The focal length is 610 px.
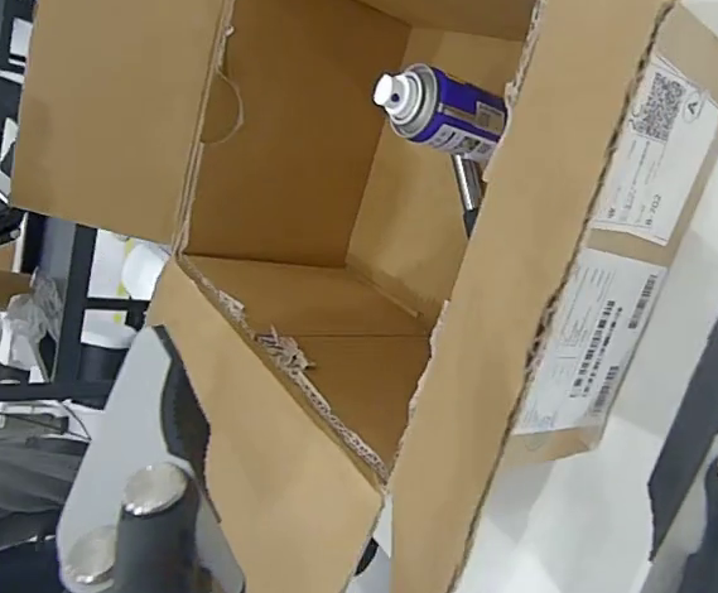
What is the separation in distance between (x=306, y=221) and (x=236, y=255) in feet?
0.204

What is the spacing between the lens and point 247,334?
15.11 inches

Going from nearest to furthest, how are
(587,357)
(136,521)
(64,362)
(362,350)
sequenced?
(136,521)
(587,357)
(362,350)
(64,362)

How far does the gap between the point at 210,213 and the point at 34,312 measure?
1.518 ft

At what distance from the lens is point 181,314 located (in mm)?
447

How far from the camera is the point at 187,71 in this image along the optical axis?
449 millimetres

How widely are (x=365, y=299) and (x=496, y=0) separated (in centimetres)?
24.7

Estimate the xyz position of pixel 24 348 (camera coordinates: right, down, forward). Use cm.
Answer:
(-41.0, 6.7, 83.8)

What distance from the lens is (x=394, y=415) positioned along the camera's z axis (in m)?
0.332

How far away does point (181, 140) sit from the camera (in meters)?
0.466

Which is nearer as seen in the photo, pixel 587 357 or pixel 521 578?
pixel 587 357

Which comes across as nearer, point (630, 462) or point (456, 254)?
point (630, 462)

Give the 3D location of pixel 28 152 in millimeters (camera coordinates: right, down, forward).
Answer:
(-230, -100, 465)

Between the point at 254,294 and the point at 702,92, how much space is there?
31.0 cm

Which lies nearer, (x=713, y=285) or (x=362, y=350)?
(x=713, y=285)

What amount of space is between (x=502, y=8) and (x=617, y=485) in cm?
28.4

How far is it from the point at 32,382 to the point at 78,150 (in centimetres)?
43.4

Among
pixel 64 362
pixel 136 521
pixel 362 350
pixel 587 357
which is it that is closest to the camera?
pixel 136 521

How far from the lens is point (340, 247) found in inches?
21.93

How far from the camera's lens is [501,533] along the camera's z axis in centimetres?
42.1

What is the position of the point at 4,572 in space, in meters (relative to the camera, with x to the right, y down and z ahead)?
(-0.413, 0.325, 0.801)

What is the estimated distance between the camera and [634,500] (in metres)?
0.337

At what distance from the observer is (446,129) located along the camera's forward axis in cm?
35.3
